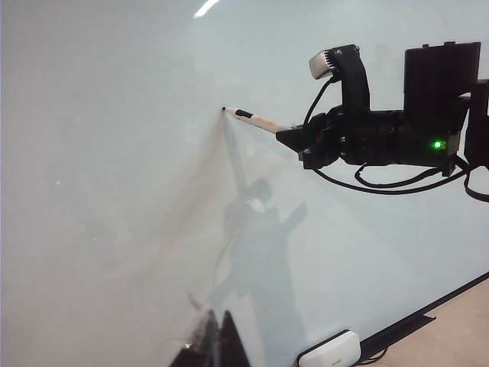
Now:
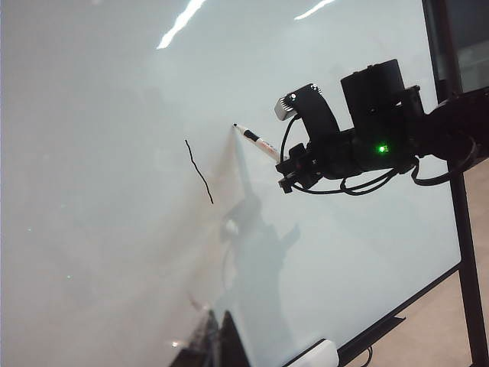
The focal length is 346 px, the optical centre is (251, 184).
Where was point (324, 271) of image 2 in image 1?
[355, 260]
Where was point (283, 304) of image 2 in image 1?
[309, 290]
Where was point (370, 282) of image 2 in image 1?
[402, 277]
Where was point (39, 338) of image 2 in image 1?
[62, 298]
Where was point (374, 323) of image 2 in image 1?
[401, 319]
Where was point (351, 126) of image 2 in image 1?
[399, 108]
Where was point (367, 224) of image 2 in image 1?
[406, 216]
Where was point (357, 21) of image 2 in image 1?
out of view
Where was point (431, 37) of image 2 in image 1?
out of view
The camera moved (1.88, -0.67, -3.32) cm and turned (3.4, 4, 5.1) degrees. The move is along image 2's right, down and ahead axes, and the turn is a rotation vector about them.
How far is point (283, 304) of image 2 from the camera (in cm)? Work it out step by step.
Same point in image 1: (309, 290)
Lens distortion: small
Corrected for the turn = (309, 290) rotated by (-3.4, -4, -5.1) degrees = (295, 307)
Parallax in x = 295 - 283 = 12 px
Pixels from centre = 295 - 251 = 44 px
Depth = (focal length × move right - pixels from centre × move ahead) / parallax = (346 × 1.88 - 44 × (-3.32)) / 12 = (650.48 - (-146.08)) / 12 = 796.56 / 12 = 66.4 cm
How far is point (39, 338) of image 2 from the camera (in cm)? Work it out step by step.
Same point in image 1: (62, 298)
Lens distortion: small
Corrected for the turn = (62, 298) rotated by (-3.4, -4, -5.1) degrees = (37, 345)
Parallax in y = 345 - 338 = 7 px, too small to triangulate
Estimated depth ≈ 47.5 cm
